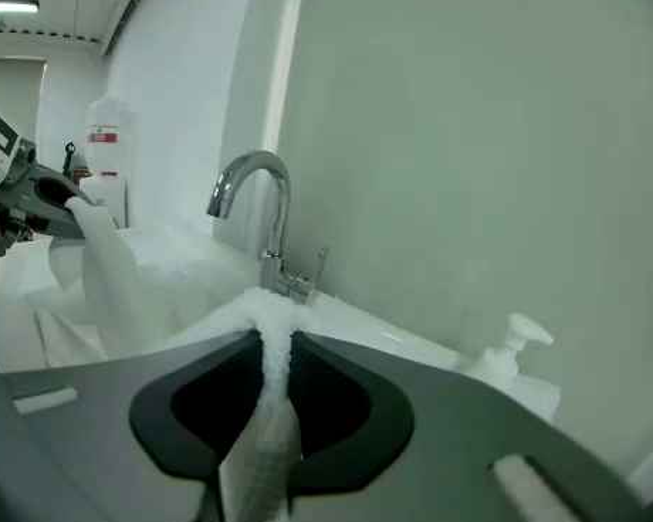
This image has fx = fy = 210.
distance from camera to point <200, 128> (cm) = 43.3
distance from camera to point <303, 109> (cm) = 45.5
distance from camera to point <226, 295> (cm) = 37.9
